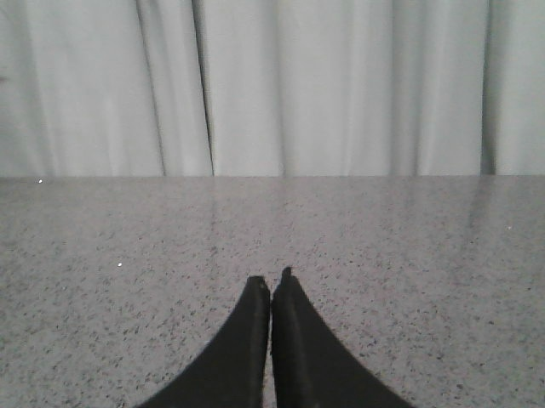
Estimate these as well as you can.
If I'm looking through this camera, how far away is point (442, 300)?
Answer: 31.2 cm.
If I'm looking through this camera, how far away is point (158, 294)?
Answer: 31.8 cm.
If I'm looking through this camera, how far away is point (132, 376)?
Answer: 23.8 cm.
If I'm looking through this camera, how far away is point (236, 335)?
Answer: 8.2 cm.
If I'm looking through this camera, how far away is point (2, 373)?
Answer: 24.1 cm.
If I'm looking through this camera, how far away is point (230, 309)?
Answer: 29.8 cm.
